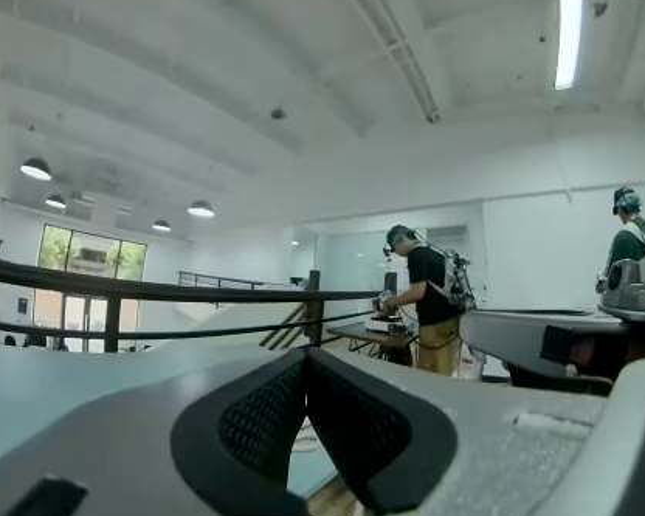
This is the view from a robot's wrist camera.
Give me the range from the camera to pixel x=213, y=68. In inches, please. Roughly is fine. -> ~94 in
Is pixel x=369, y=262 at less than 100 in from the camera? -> no
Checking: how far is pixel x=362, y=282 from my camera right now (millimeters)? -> ~5410 mm
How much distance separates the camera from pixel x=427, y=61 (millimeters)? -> ~1902 mm
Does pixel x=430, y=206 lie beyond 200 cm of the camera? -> yes
